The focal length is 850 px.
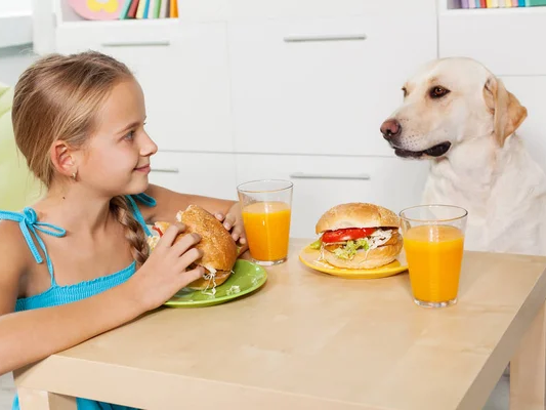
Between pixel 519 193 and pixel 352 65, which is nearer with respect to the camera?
pixel 519 193

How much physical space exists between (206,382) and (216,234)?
378 mm

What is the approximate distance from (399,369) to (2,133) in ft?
6.01

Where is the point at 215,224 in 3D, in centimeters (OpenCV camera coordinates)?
(-9, 3, 135)

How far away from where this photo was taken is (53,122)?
55.1 inches

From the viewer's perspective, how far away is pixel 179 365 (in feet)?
3.39

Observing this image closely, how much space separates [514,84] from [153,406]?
1.89 m

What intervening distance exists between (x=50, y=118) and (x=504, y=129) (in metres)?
1.15

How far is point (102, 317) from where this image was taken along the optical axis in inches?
45.7

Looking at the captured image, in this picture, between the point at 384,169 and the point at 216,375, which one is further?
the point at 384,169

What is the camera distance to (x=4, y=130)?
2496 millimetres

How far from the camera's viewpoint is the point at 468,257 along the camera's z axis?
54.6 inches

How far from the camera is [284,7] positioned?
2904mm

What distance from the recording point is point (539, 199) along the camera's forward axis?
2079 millimetres

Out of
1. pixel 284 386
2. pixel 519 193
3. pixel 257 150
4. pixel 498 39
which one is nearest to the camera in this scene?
pixel 284 386

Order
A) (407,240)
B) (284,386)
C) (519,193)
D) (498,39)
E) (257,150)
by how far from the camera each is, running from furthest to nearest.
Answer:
(257,150) > (498,39) > (519,193) > (407,240) > (284,386)

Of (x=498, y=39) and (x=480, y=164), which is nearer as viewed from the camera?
(x=480, y=164)

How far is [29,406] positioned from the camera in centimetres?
115

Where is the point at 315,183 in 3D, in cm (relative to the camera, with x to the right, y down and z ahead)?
(15, -7, 299)

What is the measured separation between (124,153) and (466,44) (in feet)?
5.18

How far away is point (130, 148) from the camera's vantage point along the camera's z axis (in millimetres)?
1380

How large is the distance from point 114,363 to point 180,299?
22 cm

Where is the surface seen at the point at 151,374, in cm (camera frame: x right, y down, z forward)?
(-15, 20, 103)
